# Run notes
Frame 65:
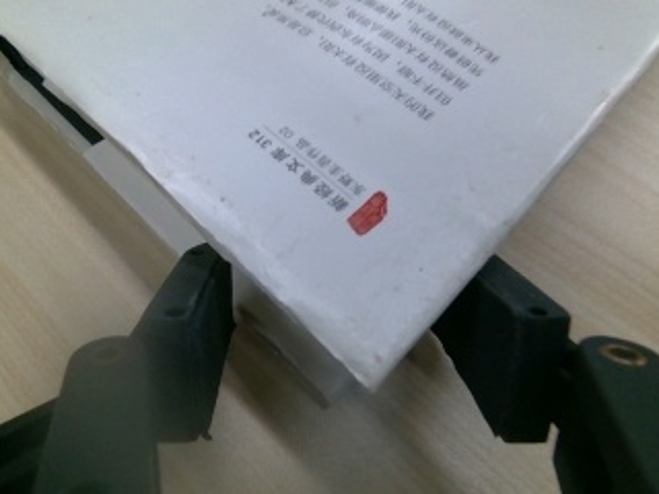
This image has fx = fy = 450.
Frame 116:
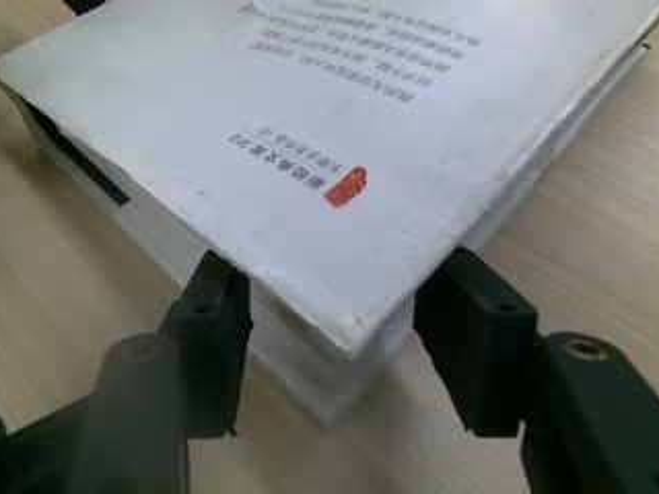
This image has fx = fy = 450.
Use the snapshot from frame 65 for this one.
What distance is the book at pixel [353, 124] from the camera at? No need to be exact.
77 millimetres
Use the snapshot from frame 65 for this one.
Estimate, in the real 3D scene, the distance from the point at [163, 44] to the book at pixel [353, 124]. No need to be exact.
38 millimetres
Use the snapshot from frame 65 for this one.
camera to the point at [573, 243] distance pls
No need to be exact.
135 millimetres
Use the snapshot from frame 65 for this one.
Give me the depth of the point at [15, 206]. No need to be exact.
117 millimetres
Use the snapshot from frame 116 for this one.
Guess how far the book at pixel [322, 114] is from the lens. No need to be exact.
88 millimetres
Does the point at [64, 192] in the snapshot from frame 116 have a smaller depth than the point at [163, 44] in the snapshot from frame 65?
no
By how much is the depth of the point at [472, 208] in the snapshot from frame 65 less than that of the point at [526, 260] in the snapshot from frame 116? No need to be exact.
80 millimetres
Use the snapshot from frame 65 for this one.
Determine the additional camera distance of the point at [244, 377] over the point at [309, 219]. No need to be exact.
36 millimetres
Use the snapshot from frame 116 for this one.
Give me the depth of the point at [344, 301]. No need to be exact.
66 millimetres
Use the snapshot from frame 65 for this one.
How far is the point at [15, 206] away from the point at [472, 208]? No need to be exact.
119 millimetres
